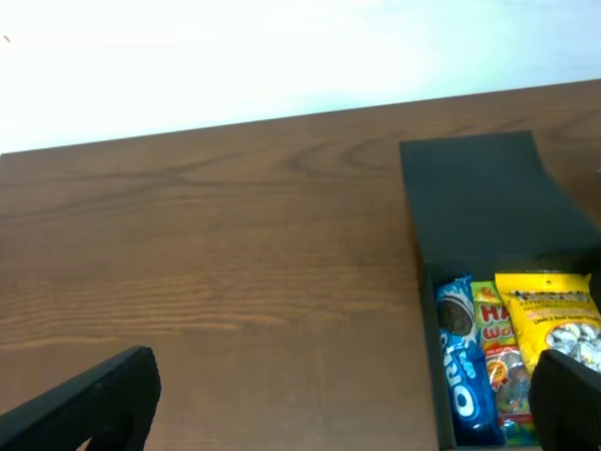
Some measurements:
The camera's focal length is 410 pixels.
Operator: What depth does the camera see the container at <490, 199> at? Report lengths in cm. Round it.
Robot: 50 cm
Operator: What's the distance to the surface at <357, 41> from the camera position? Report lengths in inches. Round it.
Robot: 24 in
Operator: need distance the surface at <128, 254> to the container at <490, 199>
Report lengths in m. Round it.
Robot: 0.50 m
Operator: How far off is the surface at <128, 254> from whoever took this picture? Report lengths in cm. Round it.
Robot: 60 cm
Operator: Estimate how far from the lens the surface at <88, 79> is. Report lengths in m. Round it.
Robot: 0.68 m
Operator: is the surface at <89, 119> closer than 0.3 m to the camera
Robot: no
